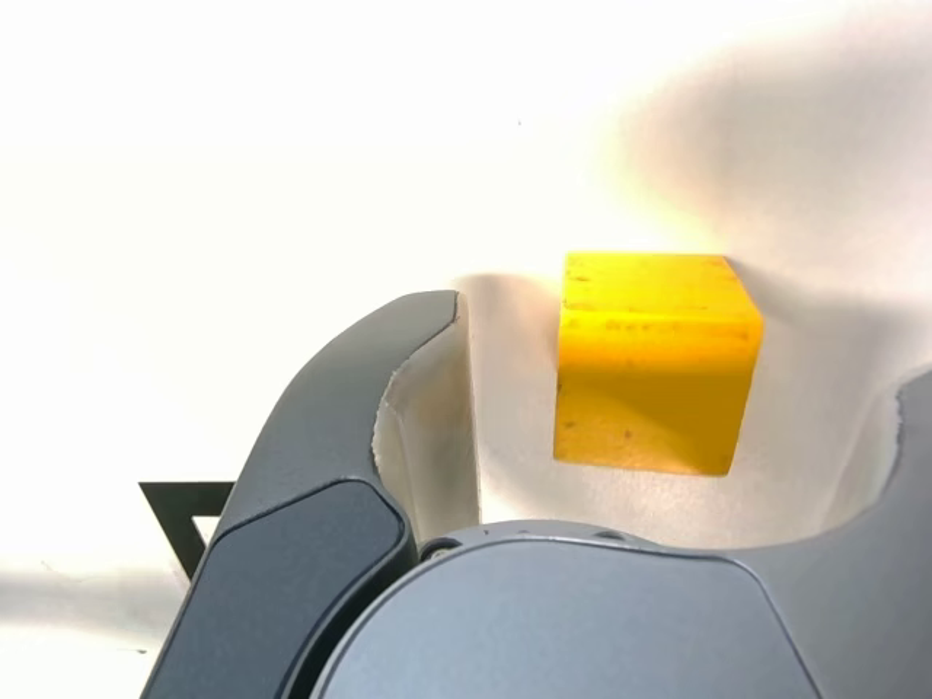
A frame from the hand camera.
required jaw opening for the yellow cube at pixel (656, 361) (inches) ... 1.6
